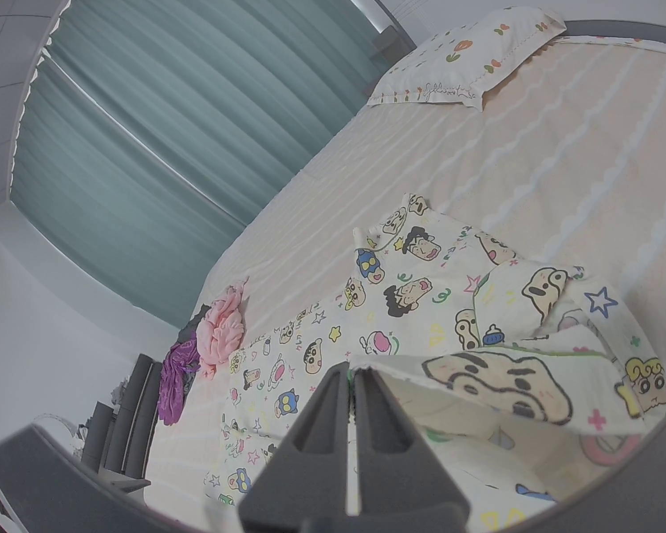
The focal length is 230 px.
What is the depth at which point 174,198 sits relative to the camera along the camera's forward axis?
4.899 feet

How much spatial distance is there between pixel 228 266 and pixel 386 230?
101.5 cm

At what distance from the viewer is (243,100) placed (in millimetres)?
1195

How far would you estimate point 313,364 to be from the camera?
320 millimetres

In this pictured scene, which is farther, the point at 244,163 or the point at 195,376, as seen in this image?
the point at 244,163

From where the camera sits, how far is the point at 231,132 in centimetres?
130.3

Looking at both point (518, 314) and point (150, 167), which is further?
point (150, 167)

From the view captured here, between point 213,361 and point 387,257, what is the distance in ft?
1.738

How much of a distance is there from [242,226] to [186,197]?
481mm

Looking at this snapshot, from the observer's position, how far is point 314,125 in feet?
4.465

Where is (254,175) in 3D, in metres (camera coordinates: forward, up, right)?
(1.504, 0.635, -0.561)

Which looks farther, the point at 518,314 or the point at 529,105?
the point at 529,105

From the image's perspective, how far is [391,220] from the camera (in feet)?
1.200

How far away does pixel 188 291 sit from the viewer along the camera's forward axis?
2.019 metres

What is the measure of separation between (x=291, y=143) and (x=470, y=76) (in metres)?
1.304

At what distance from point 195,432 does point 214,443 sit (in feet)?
0.487

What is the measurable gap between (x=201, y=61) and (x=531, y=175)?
1.761m

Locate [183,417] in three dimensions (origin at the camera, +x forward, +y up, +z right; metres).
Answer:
(0.582, -0.479, -0.469)

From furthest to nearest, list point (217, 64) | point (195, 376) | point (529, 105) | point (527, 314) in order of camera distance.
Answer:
point (217, 64)
point (195, 376)
point (529, 105)
point (527, 314)

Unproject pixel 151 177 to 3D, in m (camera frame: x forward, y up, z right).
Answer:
(1.365, 0.625, -1.351)

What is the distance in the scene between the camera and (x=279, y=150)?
1427 millimetres

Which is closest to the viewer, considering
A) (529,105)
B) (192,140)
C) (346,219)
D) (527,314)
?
(527,314)

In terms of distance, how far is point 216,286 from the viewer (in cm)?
115.2
